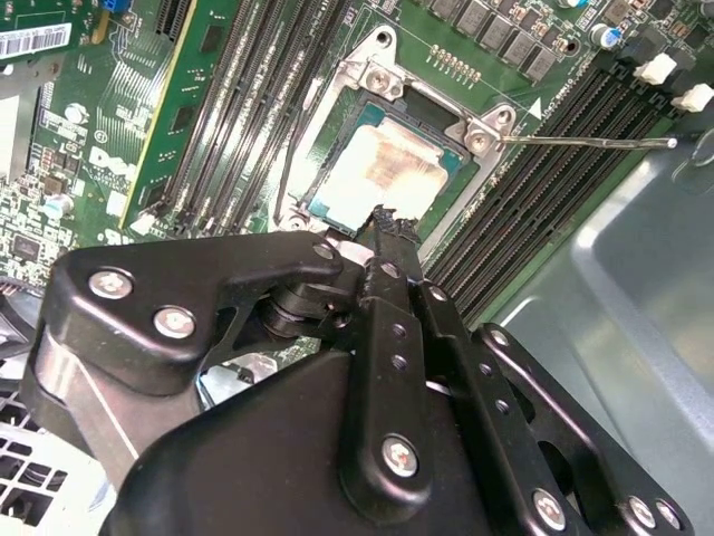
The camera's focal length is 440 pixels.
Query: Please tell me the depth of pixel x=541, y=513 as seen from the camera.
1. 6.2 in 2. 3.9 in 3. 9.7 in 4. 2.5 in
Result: 4.
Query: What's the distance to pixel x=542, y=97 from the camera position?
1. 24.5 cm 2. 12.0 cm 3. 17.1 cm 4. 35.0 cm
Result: 3.
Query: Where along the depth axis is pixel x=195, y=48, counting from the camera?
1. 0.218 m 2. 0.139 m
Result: 2.
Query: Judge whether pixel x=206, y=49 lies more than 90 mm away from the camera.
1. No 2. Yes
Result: 2.
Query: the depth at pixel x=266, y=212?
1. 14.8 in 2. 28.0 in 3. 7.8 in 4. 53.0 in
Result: 3.
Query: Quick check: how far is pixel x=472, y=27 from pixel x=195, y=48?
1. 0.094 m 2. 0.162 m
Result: 1.
